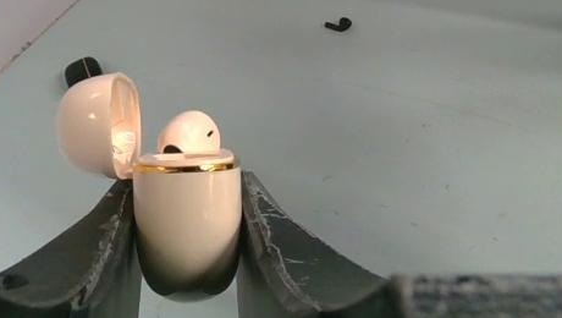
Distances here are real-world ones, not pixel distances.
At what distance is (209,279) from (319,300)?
0.133 feet

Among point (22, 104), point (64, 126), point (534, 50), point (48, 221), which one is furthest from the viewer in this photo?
point (22, 104)

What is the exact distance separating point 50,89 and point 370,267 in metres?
0.432

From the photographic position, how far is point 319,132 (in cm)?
53.4

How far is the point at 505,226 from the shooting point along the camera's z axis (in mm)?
458

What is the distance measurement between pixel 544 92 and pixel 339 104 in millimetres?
189

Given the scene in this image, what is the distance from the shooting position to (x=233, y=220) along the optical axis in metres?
0.108

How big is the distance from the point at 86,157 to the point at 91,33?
0.641m

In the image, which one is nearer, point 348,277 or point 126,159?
point 348,277

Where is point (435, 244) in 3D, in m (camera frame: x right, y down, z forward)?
(0.122, 0.067, 0.454)

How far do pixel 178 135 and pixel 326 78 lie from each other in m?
0.467

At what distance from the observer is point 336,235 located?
0.466 m

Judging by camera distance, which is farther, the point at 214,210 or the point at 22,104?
the point at 22,104

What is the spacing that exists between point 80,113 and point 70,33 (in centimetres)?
65.8

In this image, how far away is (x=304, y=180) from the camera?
50.2 cm

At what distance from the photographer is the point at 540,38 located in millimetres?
575

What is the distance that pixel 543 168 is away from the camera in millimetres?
486

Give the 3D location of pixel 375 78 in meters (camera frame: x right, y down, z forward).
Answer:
(0.097, -0.085, 0.569)

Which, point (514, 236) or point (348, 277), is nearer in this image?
point (348, 277)

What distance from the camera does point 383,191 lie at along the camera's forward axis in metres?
0.488

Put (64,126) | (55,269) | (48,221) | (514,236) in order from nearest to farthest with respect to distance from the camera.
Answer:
(55,269), (64,126), (514,236), (48,221)

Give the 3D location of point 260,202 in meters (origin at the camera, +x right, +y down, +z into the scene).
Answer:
(-0.005, 0.010, 0.119)

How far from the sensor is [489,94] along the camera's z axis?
0.539m
